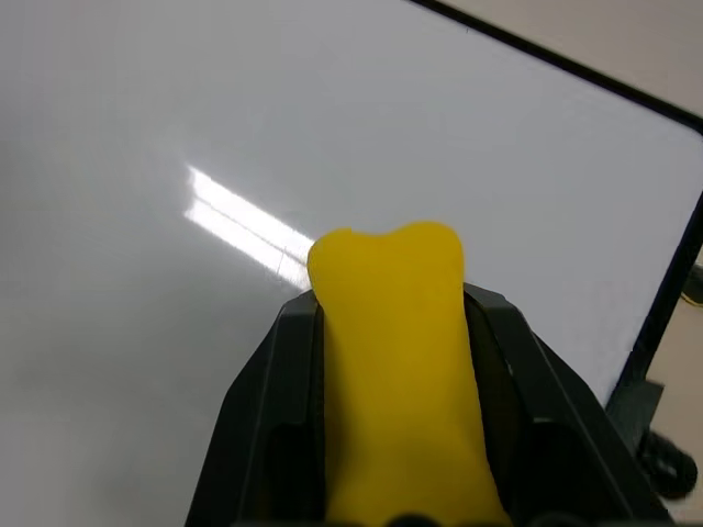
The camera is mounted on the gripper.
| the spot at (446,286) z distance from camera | 8.8 cm. |
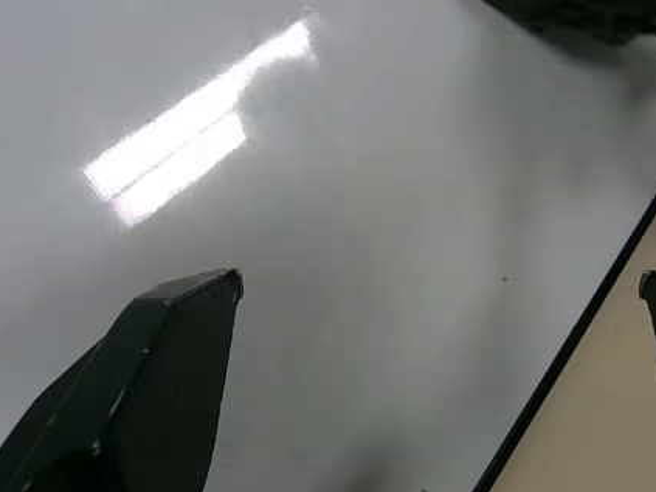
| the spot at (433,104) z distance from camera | 19.3 cm. |
